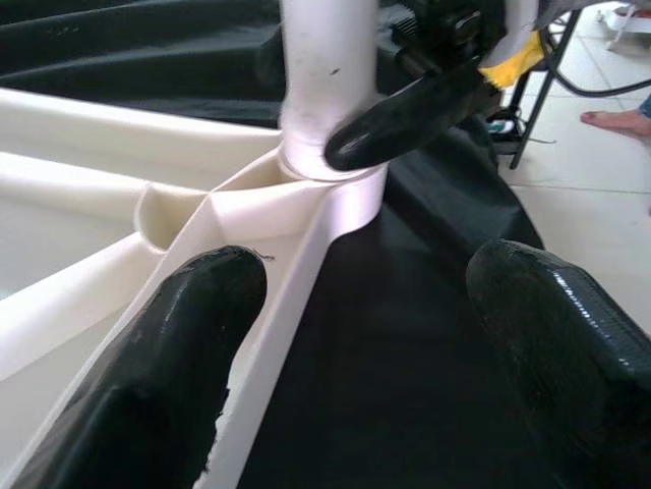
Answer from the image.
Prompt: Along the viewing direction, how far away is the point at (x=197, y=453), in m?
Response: About 0.064 meters

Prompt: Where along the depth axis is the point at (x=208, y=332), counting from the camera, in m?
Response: About 0.068 meters

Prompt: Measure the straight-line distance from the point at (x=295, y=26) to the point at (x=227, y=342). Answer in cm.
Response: About 14.8 centimeters

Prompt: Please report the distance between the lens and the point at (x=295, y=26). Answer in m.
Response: About 0.173 meters

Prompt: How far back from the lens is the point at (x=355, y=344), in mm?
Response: About 196 millimeters

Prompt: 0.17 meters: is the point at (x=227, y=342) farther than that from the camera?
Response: No

